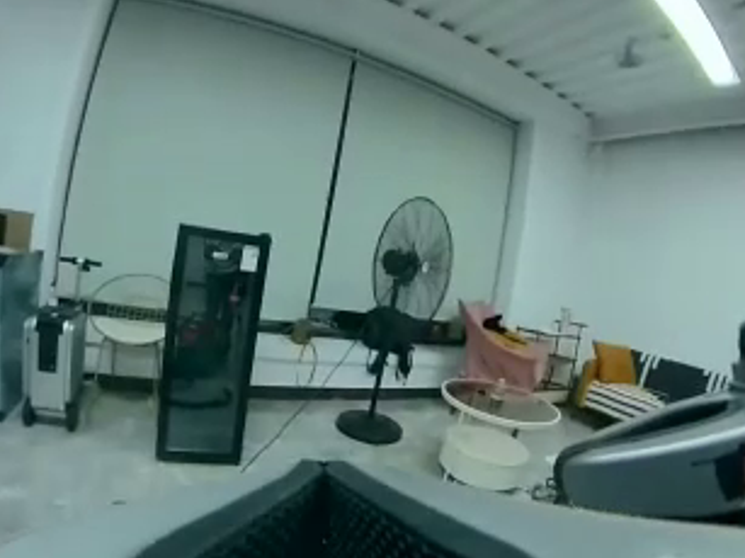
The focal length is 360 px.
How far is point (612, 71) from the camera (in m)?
2.405
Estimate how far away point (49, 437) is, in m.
1.433
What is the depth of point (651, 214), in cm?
279.2
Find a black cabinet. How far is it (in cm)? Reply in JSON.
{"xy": [212, 343], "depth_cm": 153.8}
